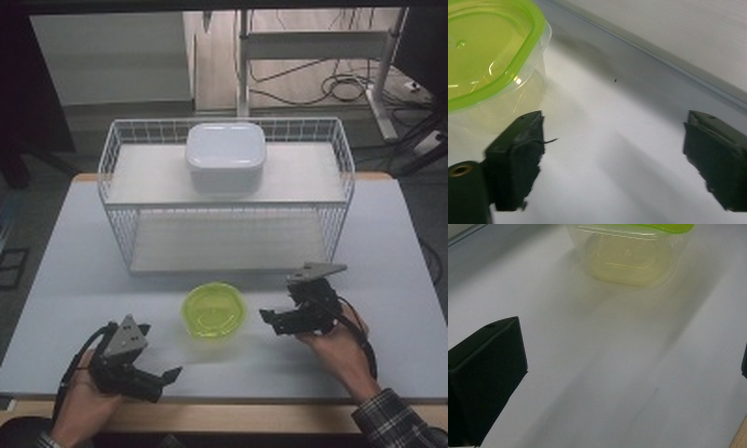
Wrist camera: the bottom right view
**Give me the range from the camera to pixel (x=669, y=296).**
Approx. 16.2 centimeters

**Give me the range from the camera to pixel (x=527, y=252).**
Approx. 19.0 centimeters

**Give me the range from the camera to pixel (x=718, y=372).**
Approx. 13.2 centimeters

**Give me the range from the camera to pixel (x=596, y=355).**
Approx. 14.3 centimeters

**Give me the range from the camera to pixel (x=629, y=273).**
Approx. 17.4 centimeters

**Give me the range from the camera to pixel (x=453, y=345).**
Approx. 15.2 centimeters

**Depth estimate for pixel (x=711, y=418), please.**
Approx. 12.0 centimeters

